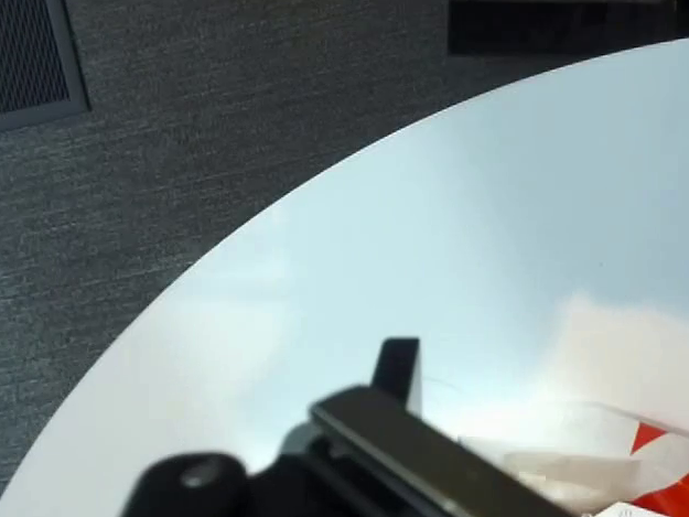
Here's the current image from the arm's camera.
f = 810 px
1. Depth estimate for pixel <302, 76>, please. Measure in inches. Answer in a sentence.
From where the picture was taken, pixel <302, 76> is about 48.8 inches away.
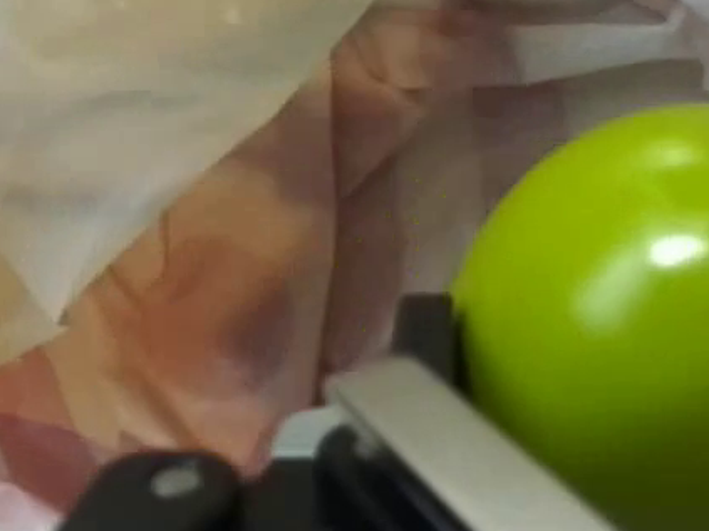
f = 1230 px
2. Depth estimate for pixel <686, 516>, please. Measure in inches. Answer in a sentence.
From where the picture was taken, pixel <686, 516> is about 5.2 inches away.
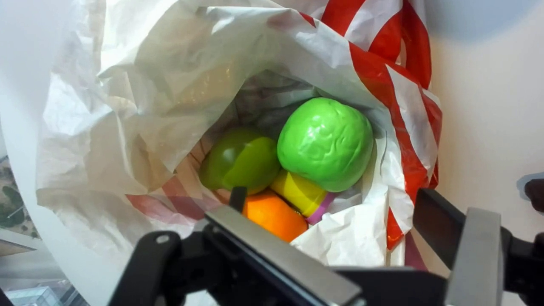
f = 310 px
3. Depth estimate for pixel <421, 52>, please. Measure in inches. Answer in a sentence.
From where the picture was taken, pixel <421, 52> is about 9.5 inches away.
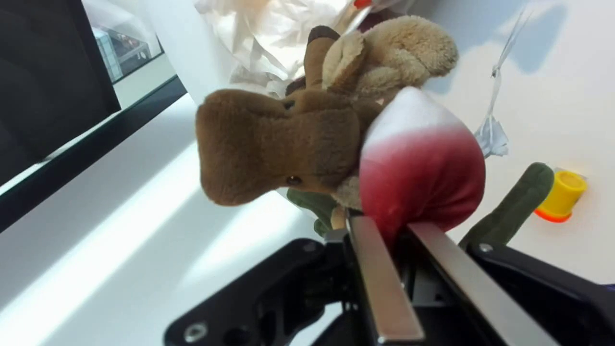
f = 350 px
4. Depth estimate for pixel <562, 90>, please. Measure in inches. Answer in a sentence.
From where the picture was taken, pixel <562, 90> is about 16.3 inches away.
